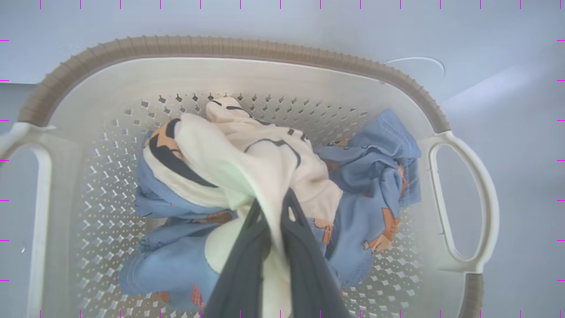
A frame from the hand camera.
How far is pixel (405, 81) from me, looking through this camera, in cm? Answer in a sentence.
Pixel (405, 81) appears at a camera distance of 18.5 cm.
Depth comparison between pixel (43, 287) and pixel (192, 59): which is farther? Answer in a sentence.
Comparing how far pixel (43, 287) and pixel (192, 59) are from the camera, the farther is pixel (192, 59).
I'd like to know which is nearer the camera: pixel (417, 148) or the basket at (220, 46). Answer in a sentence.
Pixel (417, 148) and the basket at (220, 46) differ in depth, and the closer of them is the basket at (220, 46).
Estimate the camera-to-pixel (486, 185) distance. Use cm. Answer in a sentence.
Along the camera's viewing axis, pixel (486, 185) is 16.5 cm out.
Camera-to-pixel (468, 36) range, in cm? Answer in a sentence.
From the viewpoint of this photo, pixel (468, 36) is 17.8 cm away.
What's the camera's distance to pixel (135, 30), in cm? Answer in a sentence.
The camera sees pixel (135, 30) at a depth of 15.5 cm.
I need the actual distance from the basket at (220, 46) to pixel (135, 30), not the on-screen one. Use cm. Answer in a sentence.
The real-world distance between the basket at (220, 46) and pixel (135, 30) is approximately 6.8 cm.
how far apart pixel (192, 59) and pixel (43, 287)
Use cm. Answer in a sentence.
Measured point to point, pixel (192, 59) and pixel (43, 287) are 15.7 cm apart.
